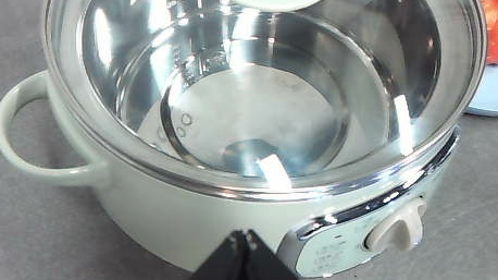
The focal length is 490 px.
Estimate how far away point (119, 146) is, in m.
0.226
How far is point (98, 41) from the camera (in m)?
0.293
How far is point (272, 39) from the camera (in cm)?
36.6
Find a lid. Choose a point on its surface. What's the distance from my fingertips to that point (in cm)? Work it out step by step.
Where the fingertips would meet: at (242, 246), depth ≈ 13.3 cm
Lid: at (226, 97), depth ≈ 35.9 cm
Ahead = object depth - fingertip depth = 35.9 - 13.3 = 22.6 cm
Right of the fingertips ≈ -1.2 cm
Down from the fingertips ≈ -6.3 cm
Total distance = √(ahead² + right² + down²) = √(22.6² + (-1.2)² + (-6.3)²) = 23.5 cm
